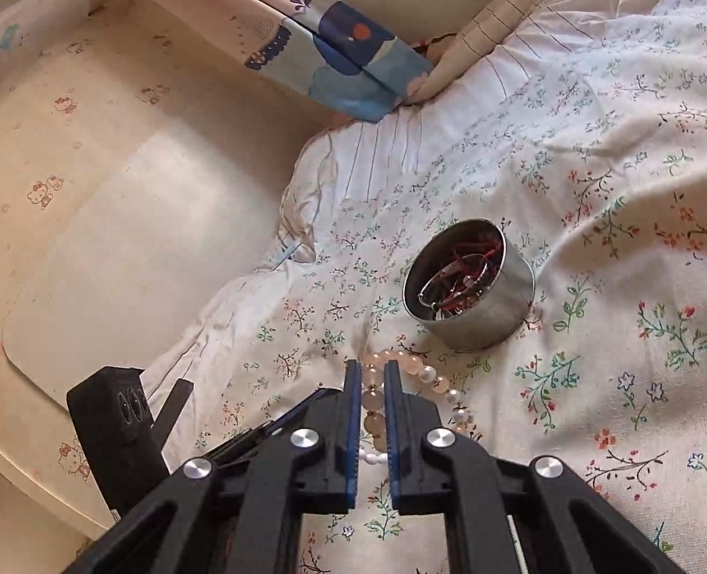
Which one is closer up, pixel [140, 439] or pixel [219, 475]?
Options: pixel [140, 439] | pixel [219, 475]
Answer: pixel [219, 475]
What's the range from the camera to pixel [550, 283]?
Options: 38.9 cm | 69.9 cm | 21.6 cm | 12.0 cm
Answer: 21.6 cm
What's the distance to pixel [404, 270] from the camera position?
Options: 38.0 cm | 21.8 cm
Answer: 38.0 cm
